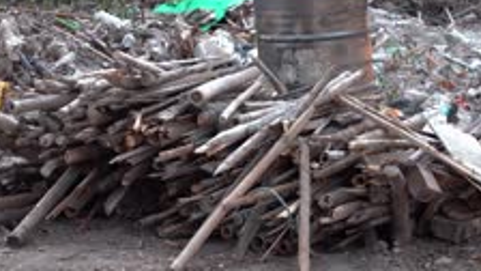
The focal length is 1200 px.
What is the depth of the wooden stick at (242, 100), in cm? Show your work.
Endpoints: (218, 123), (264, 76)
Physical size ≈ 28.3 cm
Apparent size = √((264 − 218)² + (123 − 76)²) = 66 px
Depth = focal length × physical size / apparent size = 1200 × 28.3 / 66 = 514.5 cm
